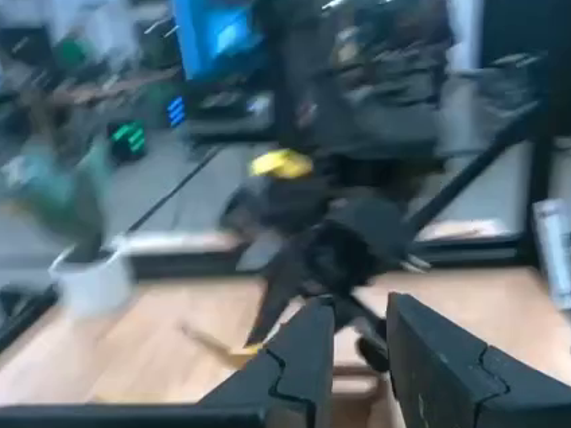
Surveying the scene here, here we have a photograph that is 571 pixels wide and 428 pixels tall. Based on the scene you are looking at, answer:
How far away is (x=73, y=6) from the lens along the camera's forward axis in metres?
3.792

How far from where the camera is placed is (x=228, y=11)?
3.887 ft

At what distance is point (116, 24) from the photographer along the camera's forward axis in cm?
386.0

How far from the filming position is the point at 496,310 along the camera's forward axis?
537 mm

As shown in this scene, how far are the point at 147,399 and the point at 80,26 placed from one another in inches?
163.36

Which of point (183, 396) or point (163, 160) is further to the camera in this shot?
point (163, 160)

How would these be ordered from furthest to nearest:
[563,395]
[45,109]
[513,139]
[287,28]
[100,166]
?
1. [45,109]
2. [100,166]
3. [513,139]
4. [287,28]
5. [563,395]

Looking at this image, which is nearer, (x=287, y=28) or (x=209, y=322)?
(x=287, y=28)

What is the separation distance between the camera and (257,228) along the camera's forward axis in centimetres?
33.0

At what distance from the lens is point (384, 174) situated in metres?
0.330

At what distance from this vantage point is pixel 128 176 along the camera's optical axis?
4.529 metres

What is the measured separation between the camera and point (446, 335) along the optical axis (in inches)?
3.02

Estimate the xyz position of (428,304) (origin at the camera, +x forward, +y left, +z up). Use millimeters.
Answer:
(567, -192, -122)

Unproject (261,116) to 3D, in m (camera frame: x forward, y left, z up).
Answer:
(1.217, 0.063, 0.268)

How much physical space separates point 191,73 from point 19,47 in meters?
3.569

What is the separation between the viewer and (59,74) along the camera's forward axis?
157.34 inches

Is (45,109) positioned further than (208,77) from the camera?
Yes

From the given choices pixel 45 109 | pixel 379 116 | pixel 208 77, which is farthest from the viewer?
pixel 45 109

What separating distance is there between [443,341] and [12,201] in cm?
60.6

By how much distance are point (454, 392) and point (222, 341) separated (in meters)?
0.514

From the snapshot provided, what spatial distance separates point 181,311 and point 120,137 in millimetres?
4424

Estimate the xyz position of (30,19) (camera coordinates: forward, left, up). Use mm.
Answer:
(3815, 2124, 1623)

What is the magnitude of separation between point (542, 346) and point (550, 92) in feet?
1.056
